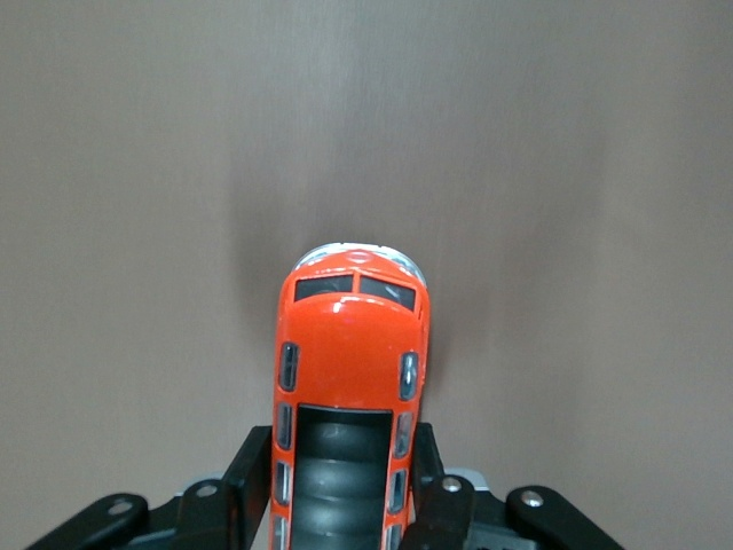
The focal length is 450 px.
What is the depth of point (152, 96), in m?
0.163
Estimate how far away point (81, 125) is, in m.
0.165
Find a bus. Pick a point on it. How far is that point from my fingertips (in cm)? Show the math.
Where the fingertips would meet: pixel (342, 447), depth: about 16.4 cm
Bus: pixel (355, 303), depth: about 12.3 cm
Forward = object depth - fingertip depth = 12.3 - 16.4 = -4.1 cm
Right of the fingertips: about 0.6 cm
Down from the fingertips: about -5.6 cm
Total distance = sqrt(forward^2 + right^2 + down^2) = sqrt((-4.1)^2 + 0.6^2 + (-5.6)^2) = 7.0 cm
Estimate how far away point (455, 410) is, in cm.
17.7
